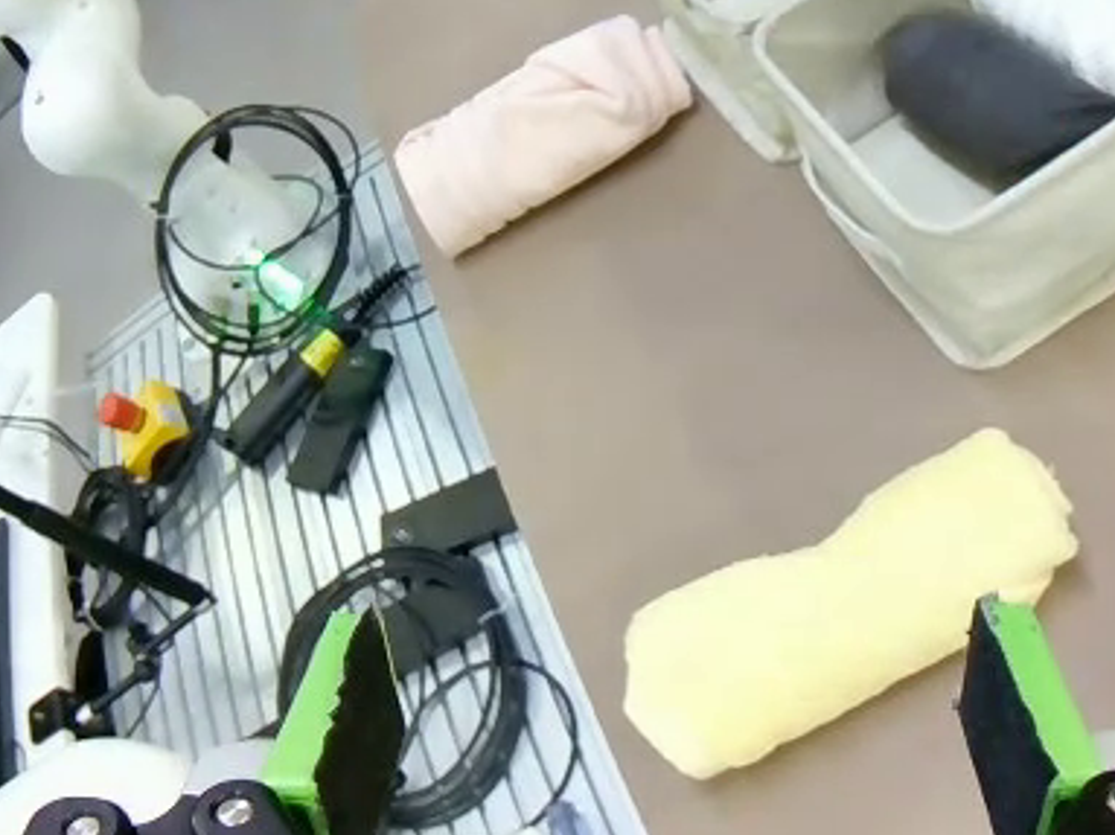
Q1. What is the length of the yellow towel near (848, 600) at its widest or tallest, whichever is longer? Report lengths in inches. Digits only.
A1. 9.5

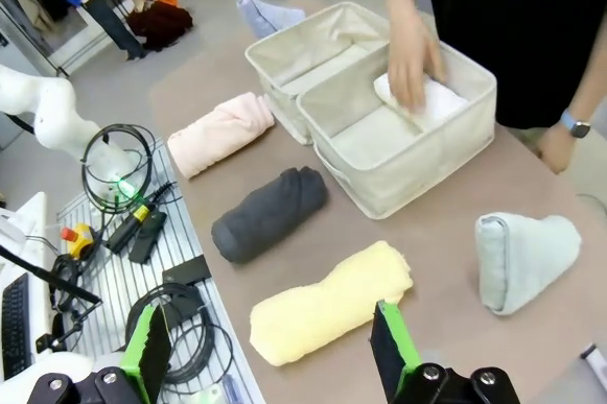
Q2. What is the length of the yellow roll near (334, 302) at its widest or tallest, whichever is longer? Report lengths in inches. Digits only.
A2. 9.5

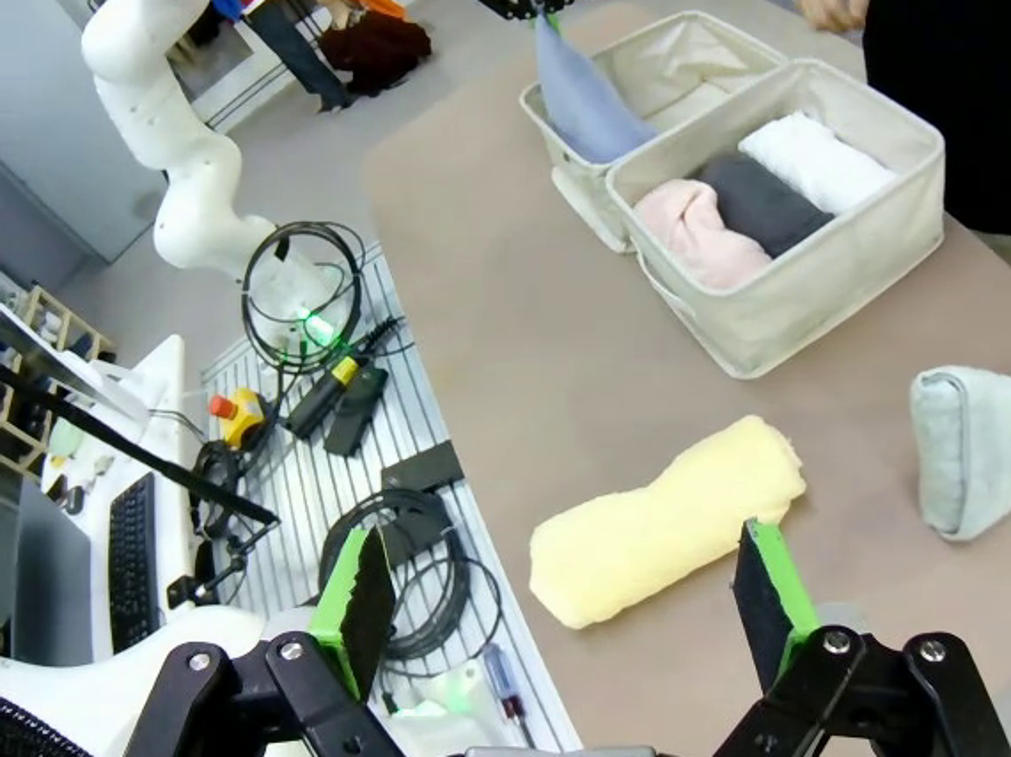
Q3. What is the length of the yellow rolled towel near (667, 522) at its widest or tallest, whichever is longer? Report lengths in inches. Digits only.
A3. 9.5

